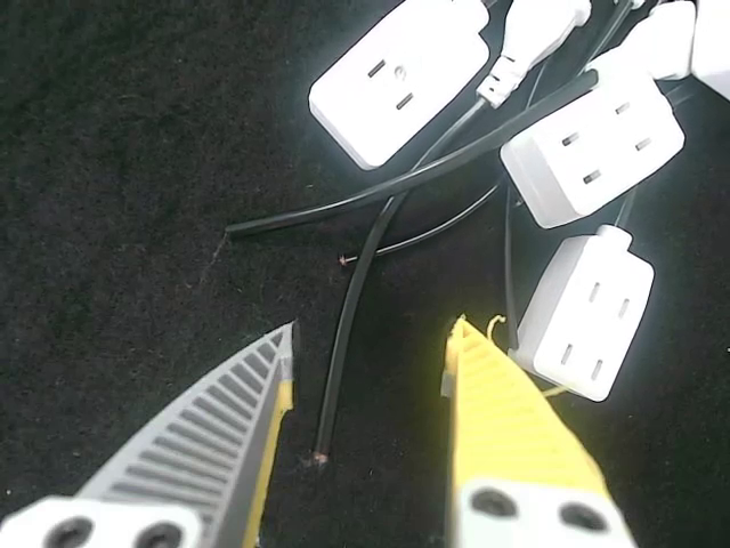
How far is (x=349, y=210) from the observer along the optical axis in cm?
16.6

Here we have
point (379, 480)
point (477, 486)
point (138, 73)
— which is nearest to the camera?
point (477, 486)

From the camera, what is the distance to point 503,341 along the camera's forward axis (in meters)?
0.178

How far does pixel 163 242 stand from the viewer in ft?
0.525

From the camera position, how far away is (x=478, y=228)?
0.173 m

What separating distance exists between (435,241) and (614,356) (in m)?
0.065

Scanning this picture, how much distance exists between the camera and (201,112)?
6.23 inches

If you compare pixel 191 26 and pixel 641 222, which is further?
pixel 641 222

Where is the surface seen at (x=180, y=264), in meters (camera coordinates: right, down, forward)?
(-0.053, -0.001, 0.161)

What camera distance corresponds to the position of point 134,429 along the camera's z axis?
0.537ft

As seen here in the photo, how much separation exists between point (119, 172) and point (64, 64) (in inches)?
1.35

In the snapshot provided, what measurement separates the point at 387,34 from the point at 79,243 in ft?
0.356

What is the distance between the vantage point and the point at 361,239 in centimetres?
16.8

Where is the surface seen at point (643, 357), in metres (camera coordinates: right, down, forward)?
(0.105, 0.032, 0.187)

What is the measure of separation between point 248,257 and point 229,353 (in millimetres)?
31

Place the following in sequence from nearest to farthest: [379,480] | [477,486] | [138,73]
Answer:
[477,486]
[138,73]
[379,480]

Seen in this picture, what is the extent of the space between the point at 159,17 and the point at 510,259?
133mm

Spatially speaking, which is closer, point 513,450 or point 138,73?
point 513,450

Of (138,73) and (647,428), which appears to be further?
(647,428)

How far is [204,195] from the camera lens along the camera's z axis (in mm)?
161

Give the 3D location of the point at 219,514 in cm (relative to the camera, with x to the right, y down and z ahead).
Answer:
(-1.9, 3.6, 7.5)

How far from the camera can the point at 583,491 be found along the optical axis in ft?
0.253

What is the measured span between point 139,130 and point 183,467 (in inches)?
4.32
